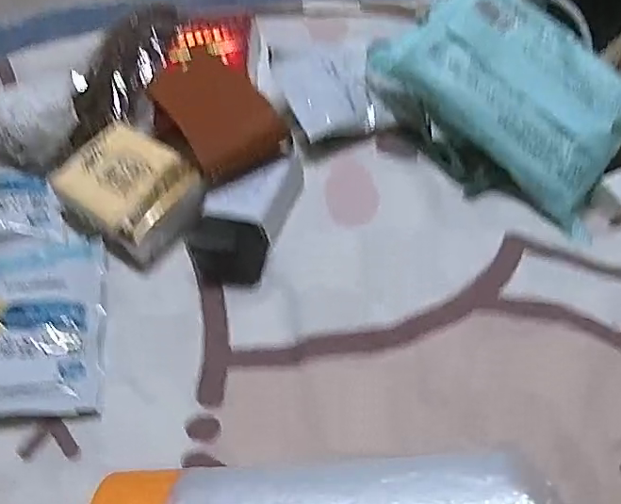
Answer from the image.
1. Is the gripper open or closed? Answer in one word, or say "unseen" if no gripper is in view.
Unseen
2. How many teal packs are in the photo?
Just one
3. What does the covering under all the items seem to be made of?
It seems to be made of soft fabric.
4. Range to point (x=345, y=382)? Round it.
23 centimetres
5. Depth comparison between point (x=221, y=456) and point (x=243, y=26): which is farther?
point (x=243, y=26)
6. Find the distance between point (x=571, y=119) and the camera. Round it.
28 centimetres
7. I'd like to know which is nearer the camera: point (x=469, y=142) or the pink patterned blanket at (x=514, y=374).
the pink patterned blanket at (x=514, y=374)
